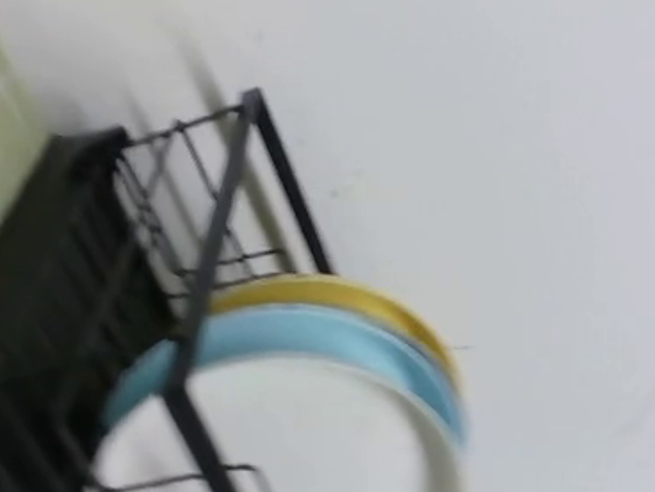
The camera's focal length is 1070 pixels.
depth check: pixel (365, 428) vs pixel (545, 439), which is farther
Pixel (545, 439) is the farther one.
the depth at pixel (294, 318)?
Somewhere near 51.4 cm.
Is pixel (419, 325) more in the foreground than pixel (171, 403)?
No
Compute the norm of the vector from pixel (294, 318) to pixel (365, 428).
About 6.6 cm, straight-line.
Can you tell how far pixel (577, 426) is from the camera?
I'd estimate 75.0 cm.
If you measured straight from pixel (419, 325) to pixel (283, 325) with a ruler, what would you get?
It comes to 8.5 cm.
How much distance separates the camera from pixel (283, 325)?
About 51.2 cm from the camera.
